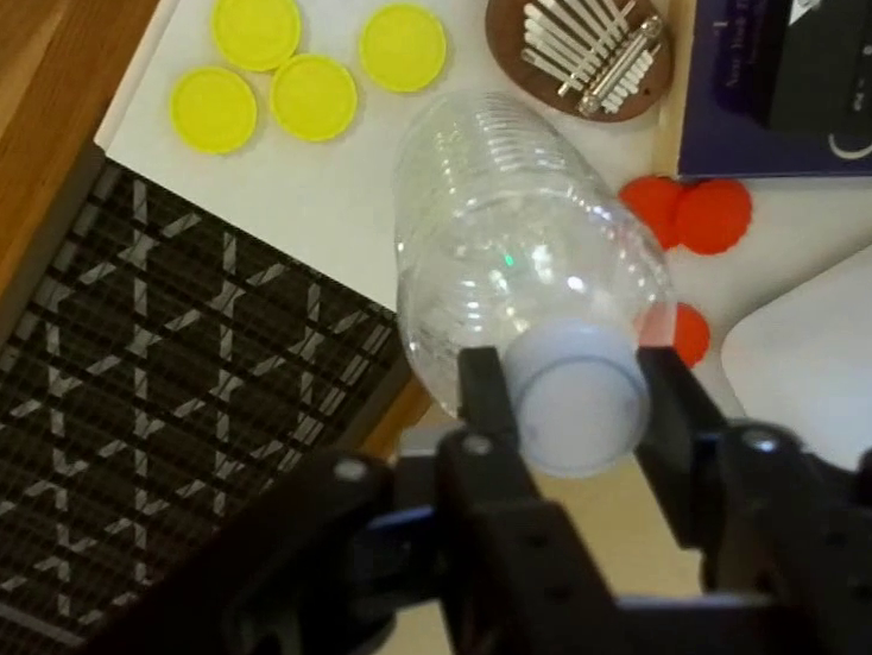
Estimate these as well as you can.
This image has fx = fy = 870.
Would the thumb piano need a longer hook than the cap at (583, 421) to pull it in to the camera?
yes
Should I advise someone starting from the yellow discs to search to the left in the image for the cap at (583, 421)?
no
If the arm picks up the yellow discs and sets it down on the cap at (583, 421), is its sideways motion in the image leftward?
no
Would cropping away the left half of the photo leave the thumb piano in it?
yes
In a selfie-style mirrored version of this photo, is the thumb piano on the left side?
yes
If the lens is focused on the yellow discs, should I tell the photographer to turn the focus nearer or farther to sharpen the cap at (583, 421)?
nearer
